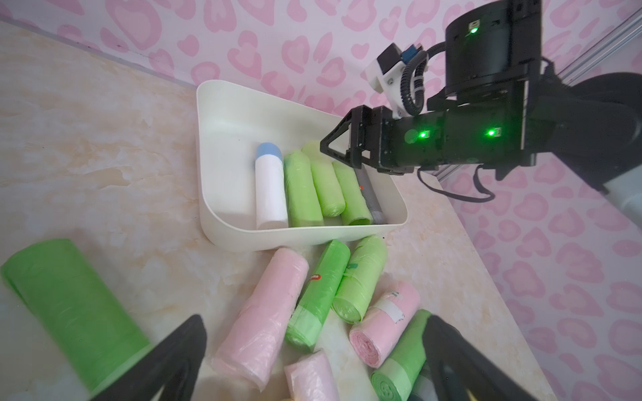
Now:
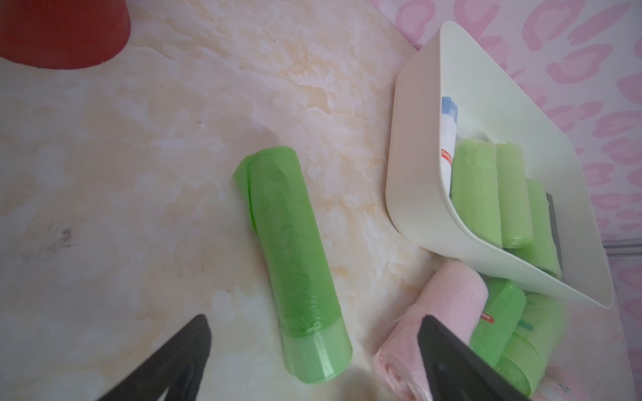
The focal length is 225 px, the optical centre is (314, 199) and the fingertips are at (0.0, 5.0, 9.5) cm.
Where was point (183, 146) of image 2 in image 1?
out of view
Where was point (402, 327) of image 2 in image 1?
[234, 325]
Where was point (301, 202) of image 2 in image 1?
[78, 276]
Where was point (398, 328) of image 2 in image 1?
[231, 327]
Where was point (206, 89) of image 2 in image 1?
out of view
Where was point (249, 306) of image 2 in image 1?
[56, 391]
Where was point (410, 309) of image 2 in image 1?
[244, 306]
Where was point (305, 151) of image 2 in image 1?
[103, 227]
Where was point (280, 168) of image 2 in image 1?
[38, 262]
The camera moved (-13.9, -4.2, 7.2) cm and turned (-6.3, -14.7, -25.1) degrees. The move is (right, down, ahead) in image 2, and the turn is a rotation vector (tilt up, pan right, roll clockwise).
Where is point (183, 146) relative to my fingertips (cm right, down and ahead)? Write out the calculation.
Match in image 1: out of view, so can't triangulate
Depth by eye ≈ 17.0 cm
Right of the camera ≈ -9.8 cm
Down from the camera ≈ -3.7 cm
Offset = (right, down, depth) - fingertips = (-9.8, -3.7, 17.0) - (0.0, 5.0, 9.5) = (-9.8, -8.7, 7.5) cm
Between the fingers? no
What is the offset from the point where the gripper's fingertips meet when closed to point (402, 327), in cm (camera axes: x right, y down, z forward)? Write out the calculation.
Match in image 1: (234, 325)
Lens distortion: small
Without the rotation = (234, 325) rotated by (6.3, 14.7, 25.1) degrees = (261, 259)
Shift in x = 261 - 402 = -141 px
Pixels from centre = 261 - 314 = -53 px
Depth = (focal length · move right - pixels from centre · move ahead) / shift = (225 · (-13.9) - (-53) · 7.2) / (-141) = (-3127.5 - (-381.6)) / (-141) = -2745.9 / (-141) = 19.5 cm
Right of the camera ≈ 7.7 cm
Down from the camera ≈ 10.4 cm
Offset = (right, down, depth) - fingertips = (7.7, 10.4, 19.5) - (0.0, 5.0, 9.5) = (7.7, 5.4, 10.0) cm
Between the fingers? no
